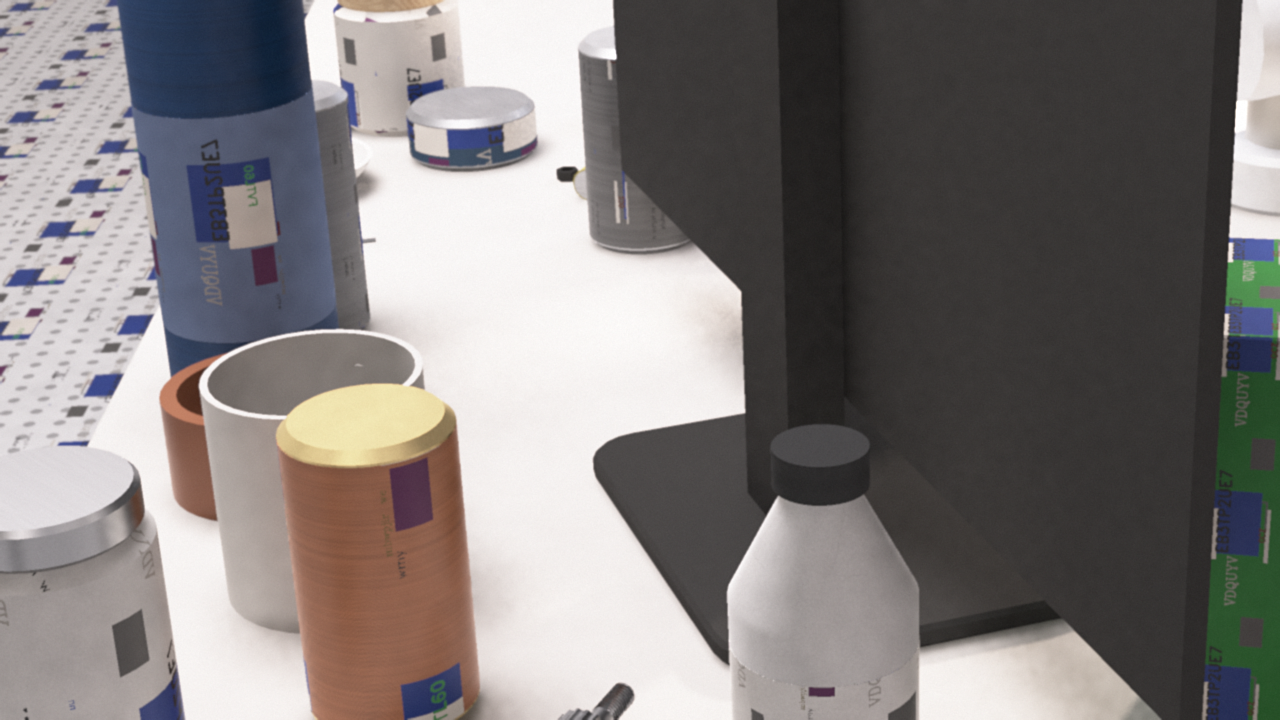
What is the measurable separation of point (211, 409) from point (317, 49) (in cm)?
90.0

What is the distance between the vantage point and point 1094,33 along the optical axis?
2.233 feet

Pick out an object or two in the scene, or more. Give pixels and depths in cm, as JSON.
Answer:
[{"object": "bottle", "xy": [823, 594], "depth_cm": 68.4}, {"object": "bolt", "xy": [606, 706], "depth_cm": 84.1}]

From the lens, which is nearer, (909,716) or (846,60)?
(909,716)

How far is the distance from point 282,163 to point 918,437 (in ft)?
1.246

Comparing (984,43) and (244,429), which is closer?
(984,43)

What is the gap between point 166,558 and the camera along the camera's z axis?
1001 millimetres

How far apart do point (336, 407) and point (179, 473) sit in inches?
8.69

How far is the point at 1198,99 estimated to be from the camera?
0.628 metres

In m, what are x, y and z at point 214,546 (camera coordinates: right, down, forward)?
(-0.189, 0.083, 1.009)

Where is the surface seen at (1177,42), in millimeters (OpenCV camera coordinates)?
(150, -88, 634)

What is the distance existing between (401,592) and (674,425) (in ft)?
0.909

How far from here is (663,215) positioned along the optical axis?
51.52 inches

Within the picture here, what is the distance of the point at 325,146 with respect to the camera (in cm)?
117.5

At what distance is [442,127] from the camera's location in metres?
1.462

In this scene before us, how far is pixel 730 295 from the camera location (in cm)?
125.5

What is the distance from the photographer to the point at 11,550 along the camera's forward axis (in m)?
0.701

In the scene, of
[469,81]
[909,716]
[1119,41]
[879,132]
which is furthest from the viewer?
[469,81]
